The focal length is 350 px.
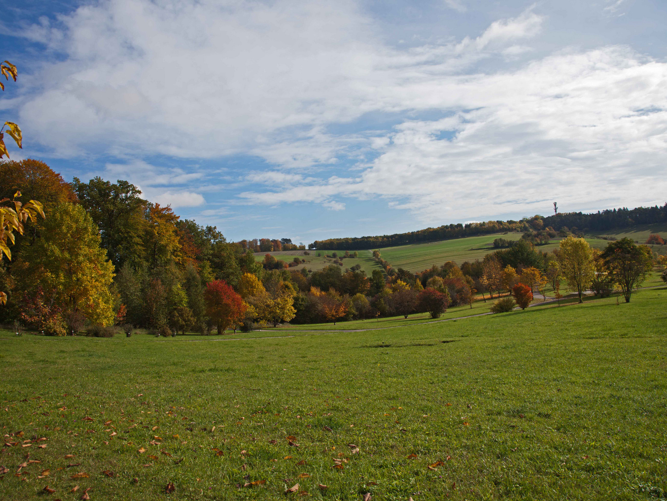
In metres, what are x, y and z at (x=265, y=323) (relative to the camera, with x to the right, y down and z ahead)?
(-12.36, 13.18, 63.15)

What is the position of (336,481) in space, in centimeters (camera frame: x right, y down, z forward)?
(3, 357, 540)

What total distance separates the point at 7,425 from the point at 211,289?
40.0 meters

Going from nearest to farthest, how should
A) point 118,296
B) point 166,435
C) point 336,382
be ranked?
point 166,435
point 336,382
point 118,296

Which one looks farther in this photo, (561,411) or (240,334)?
(240,334)

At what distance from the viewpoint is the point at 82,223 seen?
3056cm

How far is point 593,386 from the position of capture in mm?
10528

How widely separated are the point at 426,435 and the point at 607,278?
5966 cm

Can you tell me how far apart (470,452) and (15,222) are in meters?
7.40

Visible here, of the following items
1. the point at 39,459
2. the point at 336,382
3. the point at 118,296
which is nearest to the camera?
the point at 39,459

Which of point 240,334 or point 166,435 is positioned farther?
point 240,334

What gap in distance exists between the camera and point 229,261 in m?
68.8

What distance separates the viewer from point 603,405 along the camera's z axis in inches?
339

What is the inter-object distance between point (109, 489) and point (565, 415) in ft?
30.0

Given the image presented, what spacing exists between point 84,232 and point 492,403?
1352 inches

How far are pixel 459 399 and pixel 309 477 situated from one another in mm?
5965

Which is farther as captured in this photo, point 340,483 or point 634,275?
point 634,275

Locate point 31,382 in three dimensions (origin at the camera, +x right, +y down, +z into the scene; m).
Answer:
(-10.35, 4.52, 11.82)

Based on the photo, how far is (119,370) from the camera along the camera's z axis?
15.2 metres

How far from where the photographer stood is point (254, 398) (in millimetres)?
10637

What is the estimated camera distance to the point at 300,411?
916 centimetres

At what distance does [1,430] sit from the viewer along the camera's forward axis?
7.15 m

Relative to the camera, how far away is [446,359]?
55.4ft
